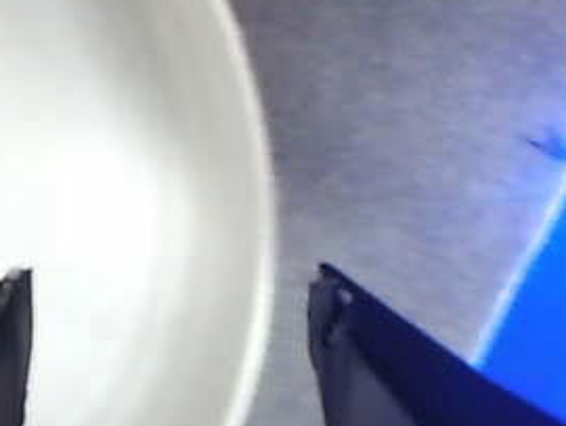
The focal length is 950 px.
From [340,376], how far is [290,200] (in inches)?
3.64

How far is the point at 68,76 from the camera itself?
17.9 cm

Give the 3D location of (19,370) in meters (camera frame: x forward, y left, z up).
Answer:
(0.099, 0.027, -0.016)

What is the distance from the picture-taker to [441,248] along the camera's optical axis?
193 mm

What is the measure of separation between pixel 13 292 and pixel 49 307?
0.078 metres

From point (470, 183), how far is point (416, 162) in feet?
0.036

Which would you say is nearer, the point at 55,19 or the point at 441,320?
the point at 55,19

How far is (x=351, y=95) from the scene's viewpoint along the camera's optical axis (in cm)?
18.5

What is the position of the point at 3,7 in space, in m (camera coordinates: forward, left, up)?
(0.175, 0.053, 0.039)

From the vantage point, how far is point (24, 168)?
184mm

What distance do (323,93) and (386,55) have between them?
0.54 inches

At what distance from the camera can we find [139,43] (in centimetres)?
17.4

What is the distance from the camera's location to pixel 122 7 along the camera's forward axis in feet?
0.567

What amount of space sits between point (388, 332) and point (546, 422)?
2.3cm

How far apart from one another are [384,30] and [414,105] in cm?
1.6

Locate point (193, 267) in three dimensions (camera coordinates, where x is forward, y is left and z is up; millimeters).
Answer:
(187, 17, -11)

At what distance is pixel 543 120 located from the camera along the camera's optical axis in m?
0.185

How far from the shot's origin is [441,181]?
0.620ft

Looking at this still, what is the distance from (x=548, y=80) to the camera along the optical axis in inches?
7.21
